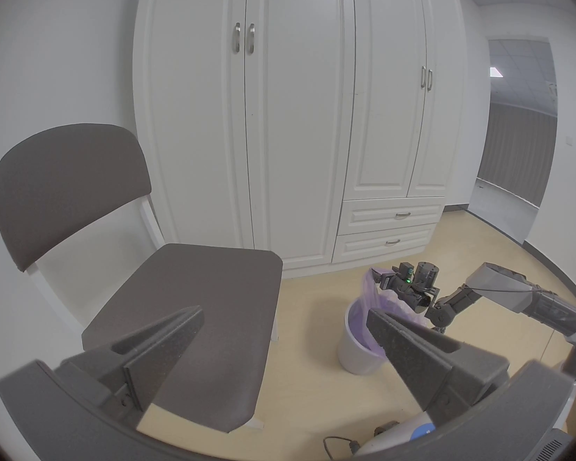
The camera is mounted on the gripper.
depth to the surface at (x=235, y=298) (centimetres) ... 33.4
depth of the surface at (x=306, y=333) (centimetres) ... 70.4
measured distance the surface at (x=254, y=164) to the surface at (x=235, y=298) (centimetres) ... 47.3
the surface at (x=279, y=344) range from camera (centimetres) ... 66.0
